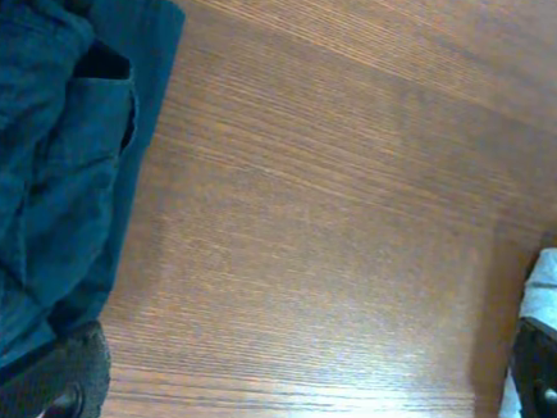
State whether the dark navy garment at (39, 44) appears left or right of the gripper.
left
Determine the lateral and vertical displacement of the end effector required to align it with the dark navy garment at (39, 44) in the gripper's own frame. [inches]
left: 4.7 and up: 2.0
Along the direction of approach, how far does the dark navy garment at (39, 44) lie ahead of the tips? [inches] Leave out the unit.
4.7
